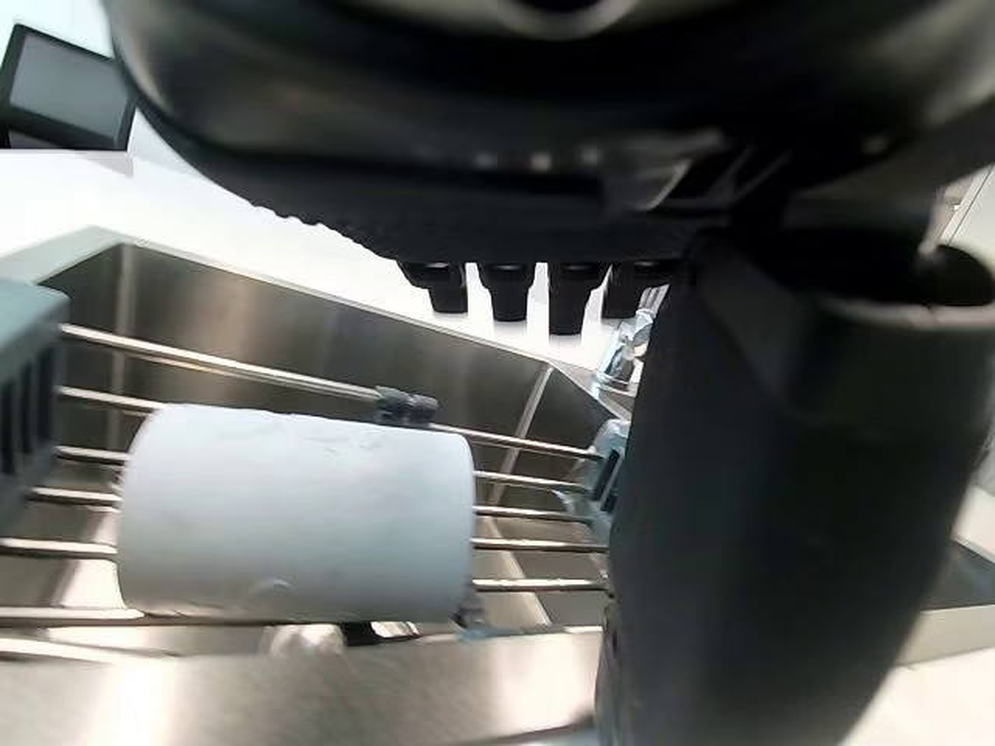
To pick up the white cup at (296, 512), how wide is it across? Round it.
=> About 0.07 metres.
I want to know how far the white cup at (296, 512) is from the camera. Round it.
=> About 0.15 metres.
